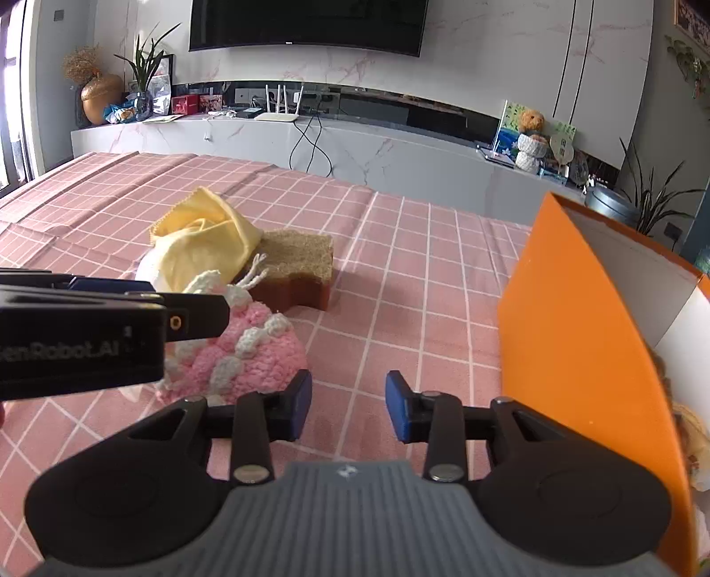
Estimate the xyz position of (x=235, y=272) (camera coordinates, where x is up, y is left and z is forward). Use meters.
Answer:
(0.019, 0.079, 0.220)

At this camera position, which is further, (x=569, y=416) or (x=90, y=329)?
(x=569, y=416)

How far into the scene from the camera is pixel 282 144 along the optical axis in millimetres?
1397

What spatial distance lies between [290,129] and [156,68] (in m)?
1.065

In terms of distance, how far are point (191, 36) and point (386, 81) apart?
1.108m

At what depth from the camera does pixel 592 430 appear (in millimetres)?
96

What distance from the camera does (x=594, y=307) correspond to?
0.120 meters

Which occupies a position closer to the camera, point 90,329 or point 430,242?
point 90,329

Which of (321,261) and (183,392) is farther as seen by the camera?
(321,261)

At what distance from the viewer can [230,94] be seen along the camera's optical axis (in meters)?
1.522

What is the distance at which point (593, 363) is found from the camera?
0.365 ft

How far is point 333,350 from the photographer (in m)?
0.226

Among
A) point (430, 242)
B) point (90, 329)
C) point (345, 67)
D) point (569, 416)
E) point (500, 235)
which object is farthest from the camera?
point (345, 67)

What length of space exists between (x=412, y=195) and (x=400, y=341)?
1.311 metres

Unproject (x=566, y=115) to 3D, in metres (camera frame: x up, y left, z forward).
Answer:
(0.913, -1.075, 1.201)

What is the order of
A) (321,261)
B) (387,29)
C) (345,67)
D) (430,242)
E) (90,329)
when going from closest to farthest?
(90,329) → (321,261) → (430,242) → (387,29) → (345,67)

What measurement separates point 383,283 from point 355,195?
20.2 cm

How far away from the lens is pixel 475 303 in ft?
0.937

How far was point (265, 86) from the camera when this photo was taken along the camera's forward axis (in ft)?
4.769

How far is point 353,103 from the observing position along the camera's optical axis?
4.769 ft

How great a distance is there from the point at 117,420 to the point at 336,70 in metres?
1.704

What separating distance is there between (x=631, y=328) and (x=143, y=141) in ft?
6.929

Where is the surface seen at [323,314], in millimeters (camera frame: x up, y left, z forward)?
(-11, 20, 252)
